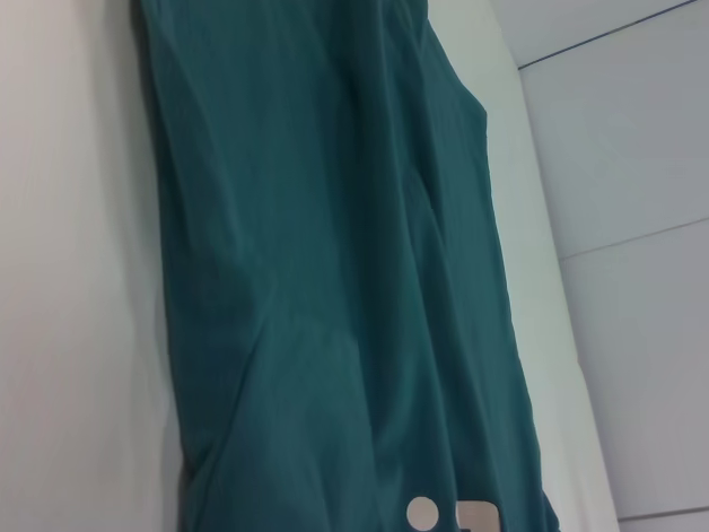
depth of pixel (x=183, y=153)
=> 20.1 cm
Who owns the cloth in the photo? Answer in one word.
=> Unknown
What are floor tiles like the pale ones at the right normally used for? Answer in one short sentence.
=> They are used to cover a floor with a hard surface that is easy to clean.
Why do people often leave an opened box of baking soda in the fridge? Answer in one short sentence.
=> It helps absorb unpleasant smells.
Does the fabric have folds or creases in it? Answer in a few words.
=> Yes, it does.
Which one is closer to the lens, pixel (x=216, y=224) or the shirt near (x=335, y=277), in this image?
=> Pixel (x=216, y=224)
